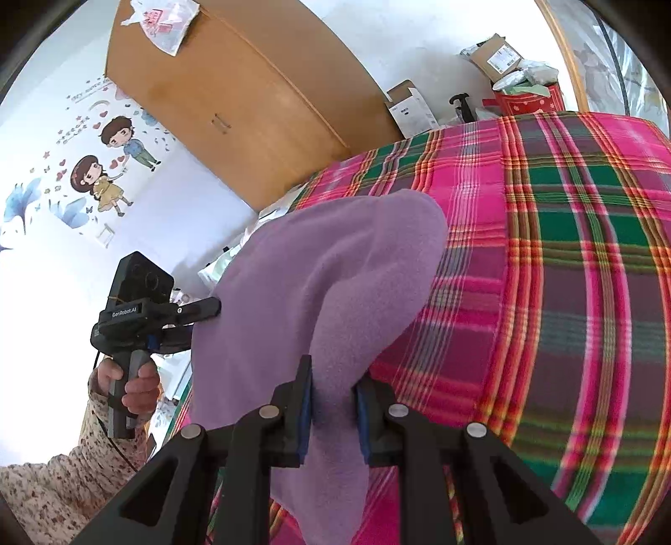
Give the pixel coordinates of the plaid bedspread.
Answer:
(566, 260)

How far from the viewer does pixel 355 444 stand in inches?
3.97

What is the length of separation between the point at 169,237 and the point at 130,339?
1.220 metres

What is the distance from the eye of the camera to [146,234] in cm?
106.5

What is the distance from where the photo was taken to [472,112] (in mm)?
870

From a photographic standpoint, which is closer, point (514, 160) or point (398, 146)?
point (514, 160)

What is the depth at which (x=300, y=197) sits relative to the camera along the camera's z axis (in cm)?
55.1

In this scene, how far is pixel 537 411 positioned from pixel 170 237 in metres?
1.497

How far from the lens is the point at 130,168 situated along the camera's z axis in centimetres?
93.6

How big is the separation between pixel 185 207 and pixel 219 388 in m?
1.361

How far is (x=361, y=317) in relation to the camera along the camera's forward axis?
11.4 cm

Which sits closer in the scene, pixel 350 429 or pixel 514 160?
pixel 350 429

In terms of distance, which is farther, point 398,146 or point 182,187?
point 182,187

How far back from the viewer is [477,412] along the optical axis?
0.131 m

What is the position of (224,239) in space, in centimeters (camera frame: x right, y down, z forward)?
(-63.5, -31.5, 138.7)

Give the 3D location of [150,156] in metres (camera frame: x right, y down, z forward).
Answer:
(-1.007, -0.753, 1.002)

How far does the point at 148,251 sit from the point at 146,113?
0.846 metres

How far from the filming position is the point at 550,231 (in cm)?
15.5
